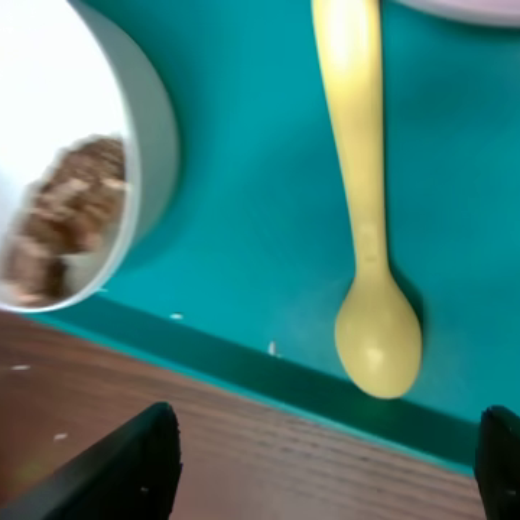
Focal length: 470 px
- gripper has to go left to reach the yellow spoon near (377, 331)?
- no
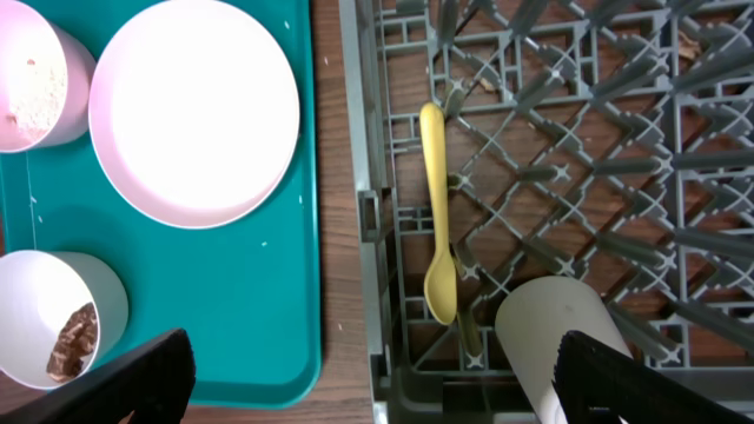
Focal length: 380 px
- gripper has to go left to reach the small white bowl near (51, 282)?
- yes
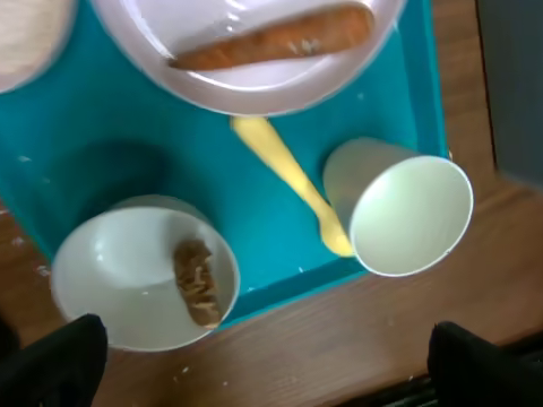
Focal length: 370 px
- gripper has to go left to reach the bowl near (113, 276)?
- yes
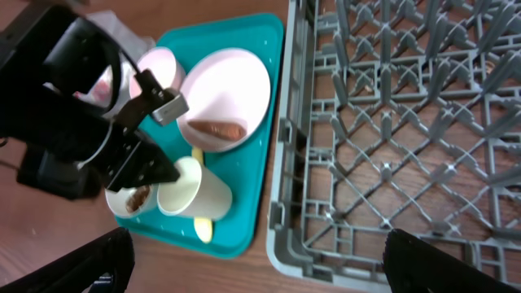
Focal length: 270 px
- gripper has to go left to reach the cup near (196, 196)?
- yes
